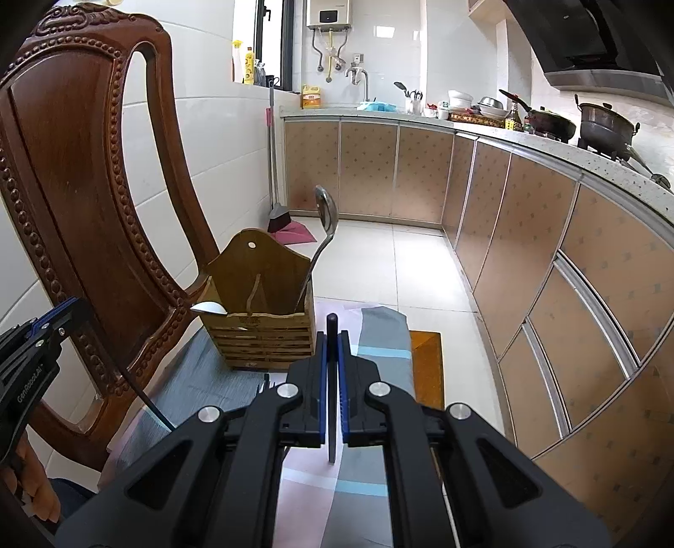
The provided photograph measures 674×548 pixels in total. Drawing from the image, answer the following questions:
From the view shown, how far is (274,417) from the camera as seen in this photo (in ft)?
0.211

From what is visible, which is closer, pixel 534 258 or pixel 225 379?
pixel 225 379

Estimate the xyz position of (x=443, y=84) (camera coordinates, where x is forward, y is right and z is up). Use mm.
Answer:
(1341, 765, 1330)

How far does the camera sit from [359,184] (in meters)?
1.713

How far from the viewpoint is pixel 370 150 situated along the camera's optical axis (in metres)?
1.561

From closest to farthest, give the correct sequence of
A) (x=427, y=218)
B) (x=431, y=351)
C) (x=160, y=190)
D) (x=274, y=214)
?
(x=431, y=351) → (x=160, y=190) → (x=274, y=214) → (x=427, y=218)

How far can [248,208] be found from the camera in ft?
4.156

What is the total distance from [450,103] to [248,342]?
1.820 meters

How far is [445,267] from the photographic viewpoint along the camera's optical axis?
1381 millimetres

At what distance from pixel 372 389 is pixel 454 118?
1782 millimetres

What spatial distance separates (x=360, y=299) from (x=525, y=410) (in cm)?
83.5

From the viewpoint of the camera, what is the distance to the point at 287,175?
1.764 m

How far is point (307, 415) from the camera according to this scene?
0.071 m

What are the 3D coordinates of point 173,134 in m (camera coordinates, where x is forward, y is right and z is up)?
(0.299, -0.247, 0.213)

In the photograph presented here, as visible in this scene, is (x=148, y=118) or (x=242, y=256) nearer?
(x=242, y=256)

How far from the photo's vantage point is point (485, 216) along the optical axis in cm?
100.5

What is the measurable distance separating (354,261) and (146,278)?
120.4 centimetres

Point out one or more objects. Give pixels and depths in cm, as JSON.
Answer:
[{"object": "white spoon", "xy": [209, 308], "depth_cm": 27.6}]
